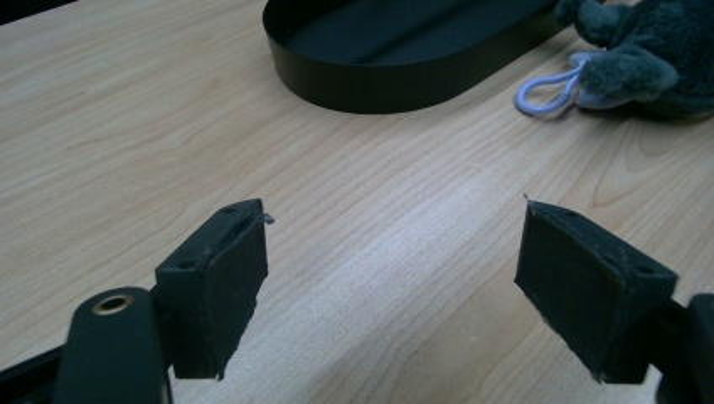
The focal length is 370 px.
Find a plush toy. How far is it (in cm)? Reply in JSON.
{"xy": [652, 71], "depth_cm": 16.0}
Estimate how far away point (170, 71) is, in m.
0.260
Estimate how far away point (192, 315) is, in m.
0.068
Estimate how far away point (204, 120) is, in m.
0.221
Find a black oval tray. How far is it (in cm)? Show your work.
Position in the image: (376, 56)
Endpoints: (273, 56), (517, 56)
Span in the image = 517 - 273 = 244 px
Physical span: about 15.2 cm
Depth = focal length * physical span / span in the image = 370 * 15.2 / 244 = 23.0 cm
